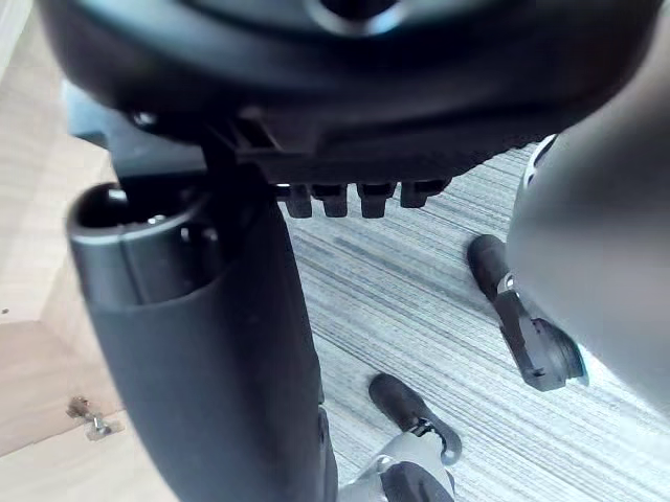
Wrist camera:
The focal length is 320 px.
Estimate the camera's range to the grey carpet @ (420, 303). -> About 601 mm.
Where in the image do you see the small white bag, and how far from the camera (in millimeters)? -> Small white bag not visible.
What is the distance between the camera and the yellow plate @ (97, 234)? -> Not found.
